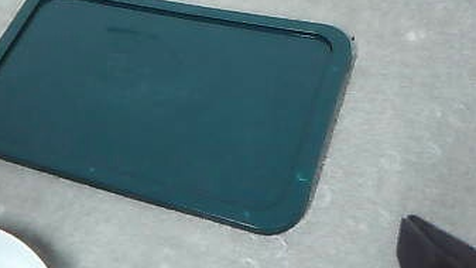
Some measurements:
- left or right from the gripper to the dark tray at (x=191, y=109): right
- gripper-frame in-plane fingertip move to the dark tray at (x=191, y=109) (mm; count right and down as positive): (18, 100)
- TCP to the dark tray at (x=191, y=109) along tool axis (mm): 294
